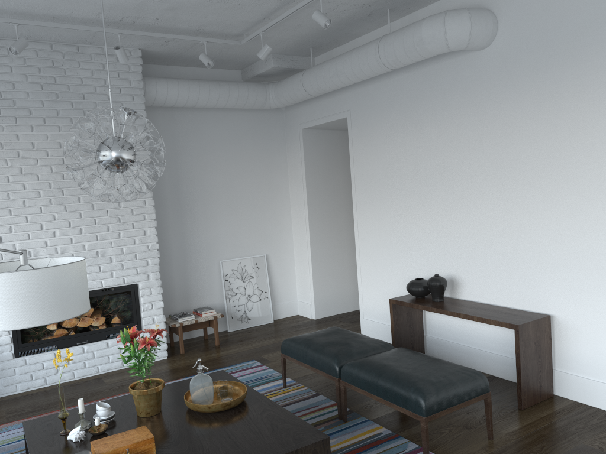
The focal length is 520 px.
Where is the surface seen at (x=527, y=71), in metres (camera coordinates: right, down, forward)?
(1.67, -1.16, 3.90)

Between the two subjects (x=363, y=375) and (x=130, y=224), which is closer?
(x=363, y=375)

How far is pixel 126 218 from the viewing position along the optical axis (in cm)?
529

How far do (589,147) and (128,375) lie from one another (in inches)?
174

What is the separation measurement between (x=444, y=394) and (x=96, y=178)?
7.69 feet

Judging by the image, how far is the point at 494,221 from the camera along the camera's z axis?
428 cm

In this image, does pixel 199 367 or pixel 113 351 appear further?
pixel 113 351

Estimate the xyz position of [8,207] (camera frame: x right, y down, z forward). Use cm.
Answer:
(-266, -18, 474)

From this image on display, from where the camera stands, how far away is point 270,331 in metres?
6.35

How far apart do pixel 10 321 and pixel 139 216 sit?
12.0 feet

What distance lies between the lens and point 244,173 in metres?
6.63

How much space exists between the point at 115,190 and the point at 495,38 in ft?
10.1

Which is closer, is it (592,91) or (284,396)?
(592,91)

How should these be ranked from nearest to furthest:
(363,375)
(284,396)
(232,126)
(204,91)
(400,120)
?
(363,375), (284,396), (400,120), (204,91), (232,126)

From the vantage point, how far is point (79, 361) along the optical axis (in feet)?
16.7

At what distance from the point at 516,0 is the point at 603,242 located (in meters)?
1.89

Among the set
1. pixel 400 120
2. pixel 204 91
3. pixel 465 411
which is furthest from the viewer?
pixel 204 91

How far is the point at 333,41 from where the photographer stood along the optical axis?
5558 mm

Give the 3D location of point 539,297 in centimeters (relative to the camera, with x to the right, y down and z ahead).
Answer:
(180, 54, 401)

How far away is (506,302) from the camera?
14.0 ft

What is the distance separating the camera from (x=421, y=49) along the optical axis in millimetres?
4249

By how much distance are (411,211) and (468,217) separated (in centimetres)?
70

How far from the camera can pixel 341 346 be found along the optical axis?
399 centimetres
